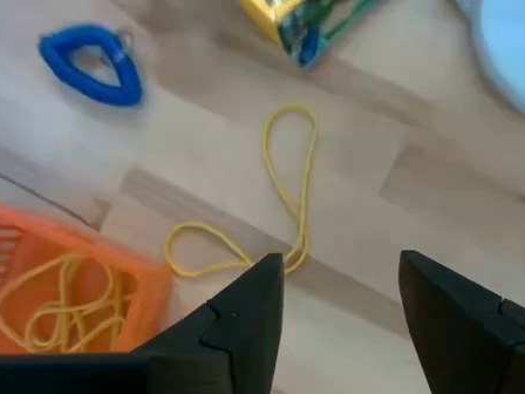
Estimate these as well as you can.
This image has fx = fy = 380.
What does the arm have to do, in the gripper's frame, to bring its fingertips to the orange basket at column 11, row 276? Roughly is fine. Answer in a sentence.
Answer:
Getting the fingertips onto the orange basket at column 11, row 276 requires moving 18 centimeters to the left, 5 centimeters down and 9 centimeters forward.
